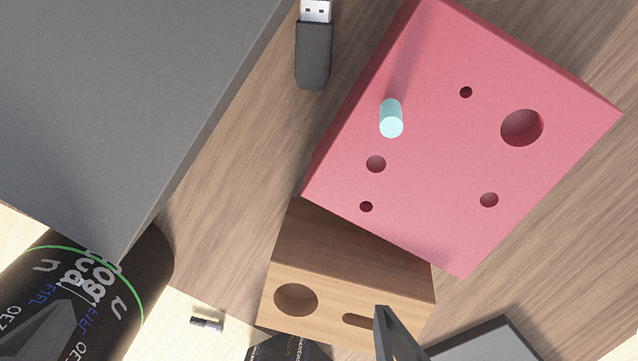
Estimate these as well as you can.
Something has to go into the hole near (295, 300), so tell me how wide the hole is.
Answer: 2 centimetres.
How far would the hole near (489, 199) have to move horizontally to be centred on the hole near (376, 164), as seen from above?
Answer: 5 centimetres.
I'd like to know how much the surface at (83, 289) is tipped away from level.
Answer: 90 deg.
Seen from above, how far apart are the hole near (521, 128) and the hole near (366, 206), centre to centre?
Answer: 7 centimetres.
